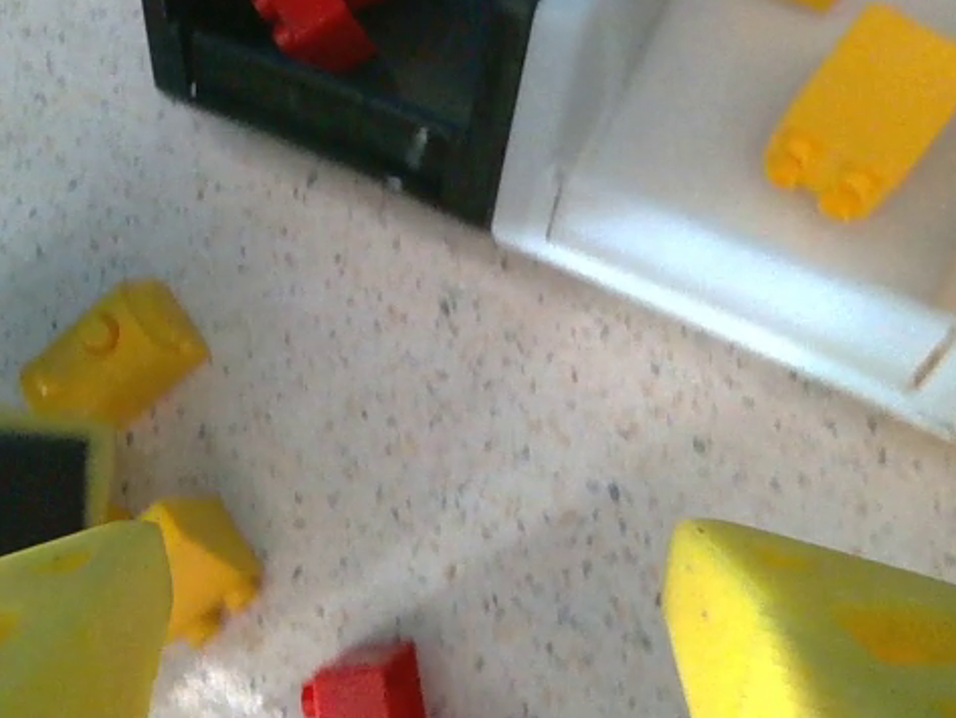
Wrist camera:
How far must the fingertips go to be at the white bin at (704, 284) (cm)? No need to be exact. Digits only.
12
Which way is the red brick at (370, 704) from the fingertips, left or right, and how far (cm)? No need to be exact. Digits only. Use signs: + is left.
+1
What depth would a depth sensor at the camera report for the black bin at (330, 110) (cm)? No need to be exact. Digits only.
22
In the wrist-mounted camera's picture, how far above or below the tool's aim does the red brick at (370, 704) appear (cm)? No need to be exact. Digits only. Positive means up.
-11
